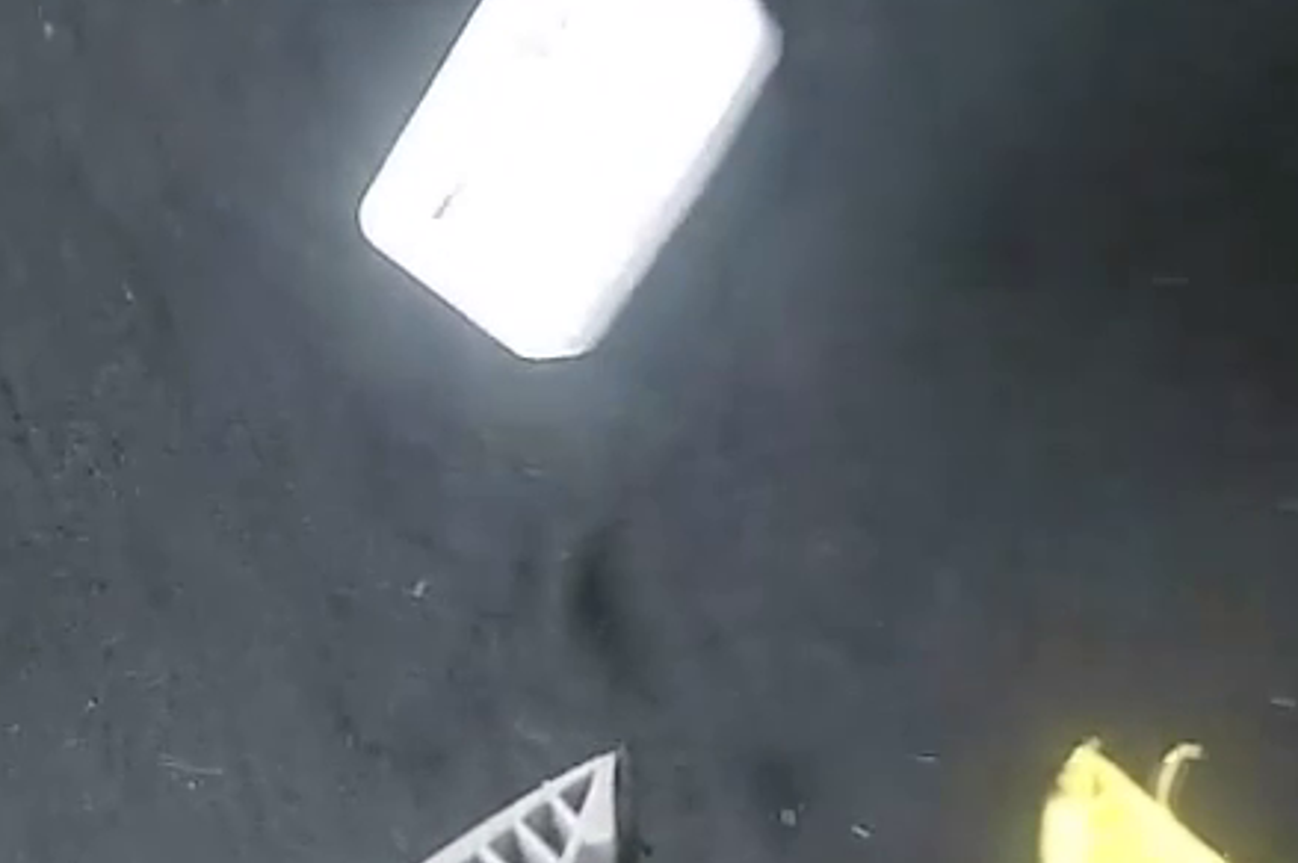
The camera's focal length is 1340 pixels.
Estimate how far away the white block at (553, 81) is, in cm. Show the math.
Physical span ≈ 3.1 cm
Edge pixels: (468, 24), (704, 181)
Apparent span = √((704 − 468)² + (181 − 24)²) = 283 px
Depth = focal length × physical span ÷ apparent span = 1340 × 3.1 ÷ 283 = 14.7 cm
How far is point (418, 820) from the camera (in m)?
0.210
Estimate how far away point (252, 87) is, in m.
0.181
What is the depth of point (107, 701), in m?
0.213
